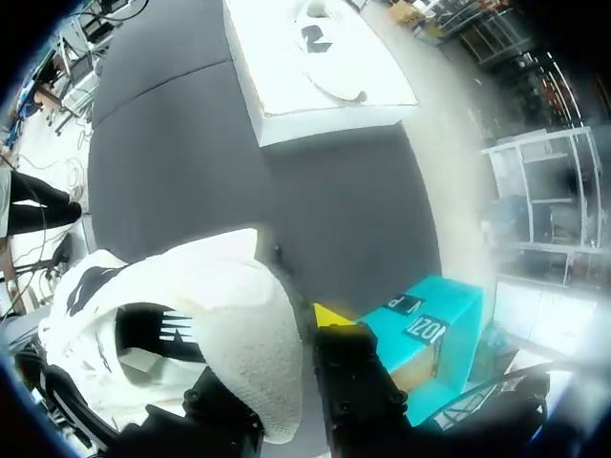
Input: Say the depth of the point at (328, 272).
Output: Depth: 34.2cm.
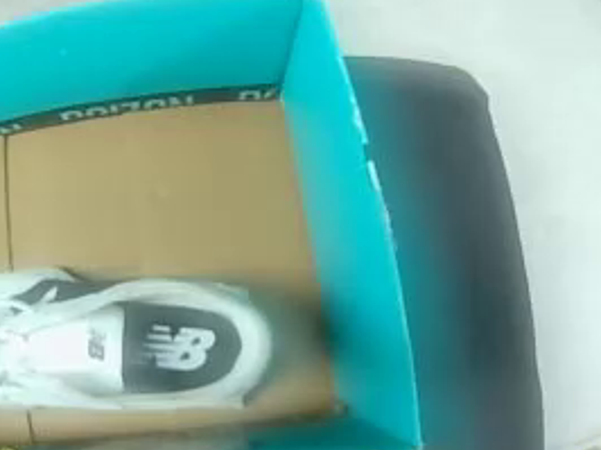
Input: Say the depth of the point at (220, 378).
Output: Depth: 30.6cm.
